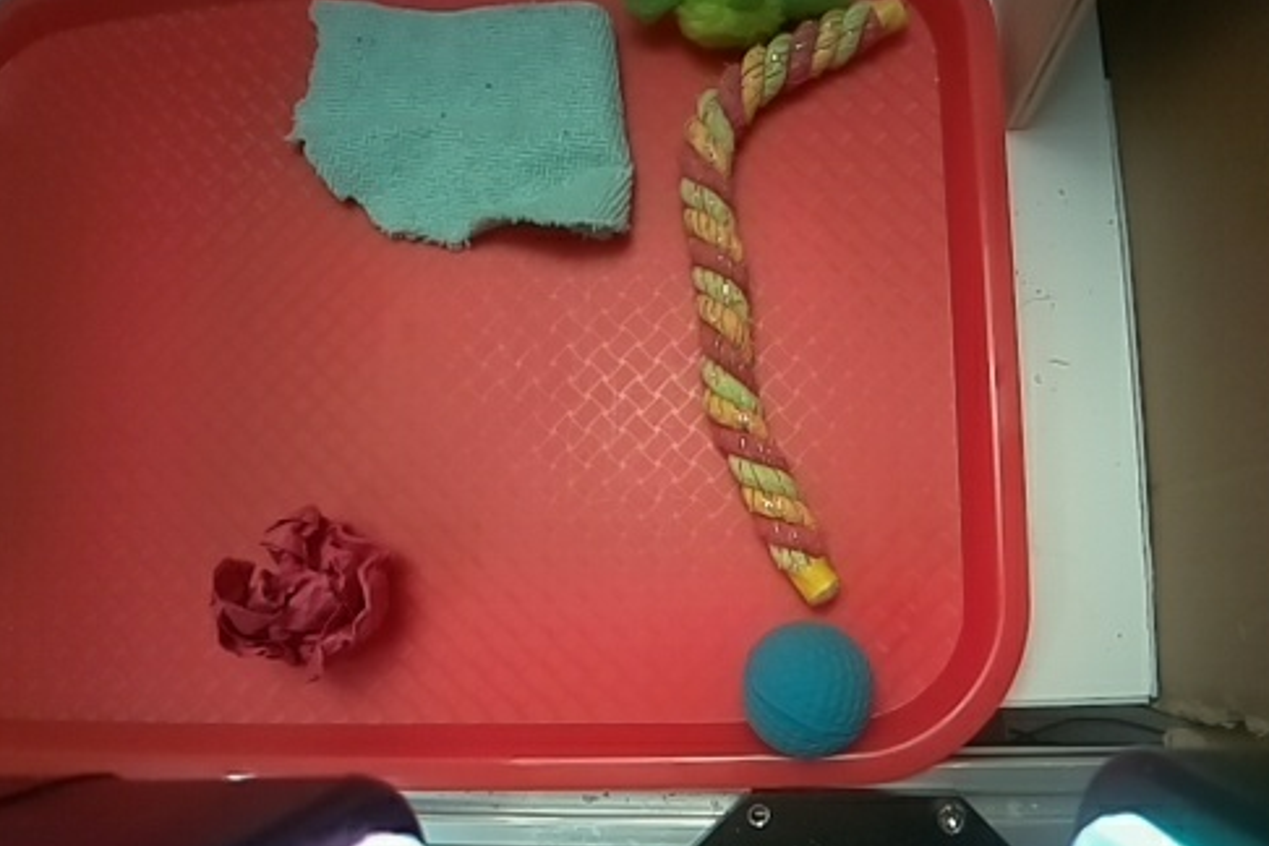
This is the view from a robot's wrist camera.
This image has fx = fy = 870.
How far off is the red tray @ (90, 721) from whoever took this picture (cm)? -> Roughly 28.7 cm.
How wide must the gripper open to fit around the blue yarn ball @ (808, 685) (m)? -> Roughly 0.038 m.
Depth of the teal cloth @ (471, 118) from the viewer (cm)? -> Roughly 29.4 cm.
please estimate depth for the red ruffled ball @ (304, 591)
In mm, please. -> Roughly 263 mm.
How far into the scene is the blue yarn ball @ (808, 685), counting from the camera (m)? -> Roughly 0.247 m.
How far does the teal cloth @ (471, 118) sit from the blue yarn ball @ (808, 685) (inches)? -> Roughly 8.8 in.
